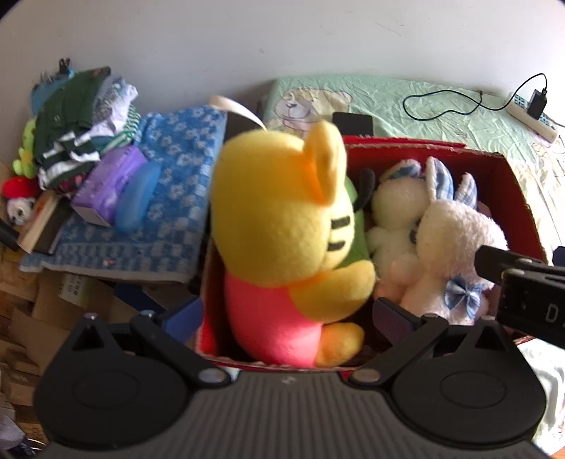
Operator: How far is the spot at pixel (445, 245) from me, looking through this camera, in centimetres?
Robot: 14.9 cm
Operator: Can you measure the spot at pixel (403, 303) to the spot at pixel (271, 145), in centimetres?
Robot: 13.9 cm
Operator: Given the spot at pixel (271, 145) and the spot at pixel (223, 332), return the one closer to the camera.
Robot: the spot at pixel (271, 145)
